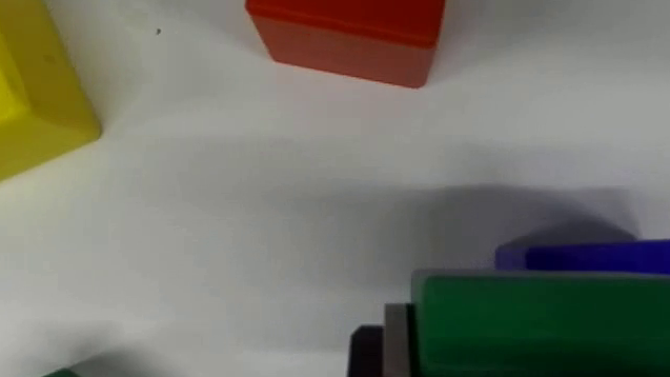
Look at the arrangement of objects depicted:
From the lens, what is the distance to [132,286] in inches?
9.24

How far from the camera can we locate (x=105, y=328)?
23.4 cm

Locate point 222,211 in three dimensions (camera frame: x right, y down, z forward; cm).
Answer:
(-3.6, 0.8, 23.5)

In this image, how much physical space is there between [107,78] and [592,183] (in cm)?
15.9

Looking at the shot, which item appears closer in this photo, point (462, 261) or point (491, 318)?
point (491, 318)

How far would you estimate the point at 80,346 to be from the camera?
0.234 m

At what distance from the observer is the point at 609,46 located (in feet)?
0.760

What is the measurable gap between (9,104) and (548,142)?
15.6 cm

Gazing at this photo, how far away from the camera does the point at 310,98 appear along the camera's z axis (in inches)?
9.29

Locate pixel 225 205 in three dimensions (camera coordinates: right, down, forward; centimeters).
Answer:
(-3.5, 0.6, 23.5)

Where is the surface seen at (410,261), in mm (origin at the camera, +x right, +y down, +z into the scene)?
(25, 24, 230)

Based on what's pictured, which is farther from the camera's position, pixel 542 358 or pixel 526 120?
pixel 526 120

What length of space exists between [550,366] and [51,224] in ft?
0.565

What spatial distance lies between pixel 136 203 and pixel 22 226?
3.7 cm

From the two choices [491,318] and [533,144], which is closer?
[491,318]

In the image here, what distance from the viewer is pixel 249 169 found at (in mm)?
235

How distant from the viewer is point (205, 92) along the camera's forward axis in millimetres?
238

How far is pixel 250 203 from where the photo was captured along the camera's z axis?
0.234 metres

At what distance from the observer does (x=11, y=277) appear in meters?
0.237

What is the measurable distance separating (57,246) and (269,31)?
10.0cm

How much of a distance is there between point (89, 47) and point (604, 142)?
16.7 centimetres
